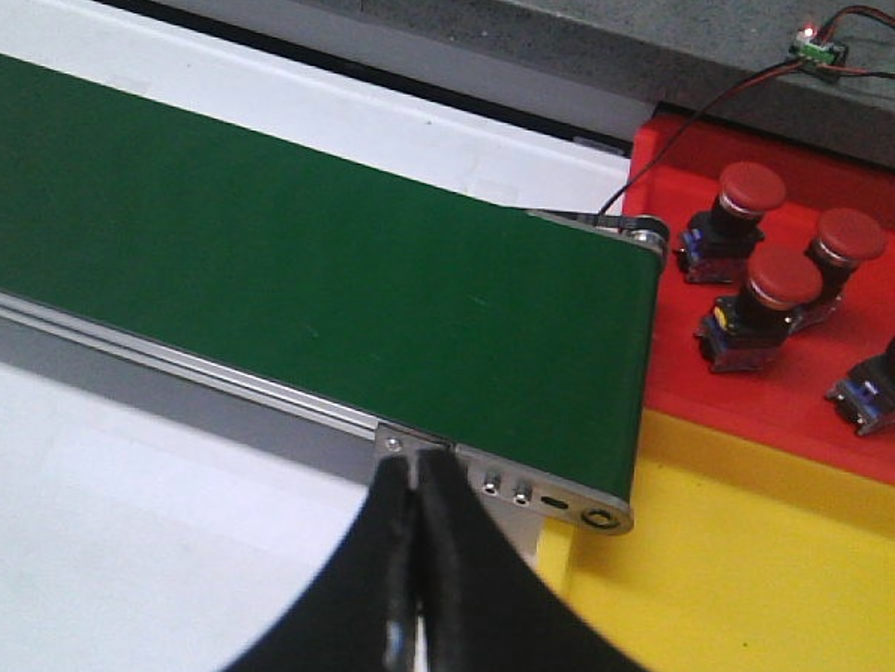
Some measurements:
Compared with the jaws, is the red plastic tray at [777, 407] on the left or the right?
right
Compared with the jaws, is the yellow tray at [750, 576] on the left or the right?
right
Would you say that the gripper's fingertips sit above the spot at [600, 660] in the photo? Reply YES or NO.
YES
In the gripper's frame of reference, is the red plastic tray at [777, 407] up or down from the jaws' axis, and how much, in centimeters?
down by 12.9 cm
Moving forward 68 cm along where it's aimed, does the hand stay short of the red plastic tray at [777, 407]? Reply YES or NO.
NO
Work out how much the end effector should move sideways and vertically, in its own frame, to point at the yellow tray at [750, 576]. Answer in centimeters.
right by 16.2 cm, down by 17.8 cm
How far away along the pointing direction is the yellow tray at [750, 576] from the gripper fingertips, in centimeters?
roughly 19.9 cm
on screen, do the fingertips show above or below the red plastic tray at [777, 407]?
below
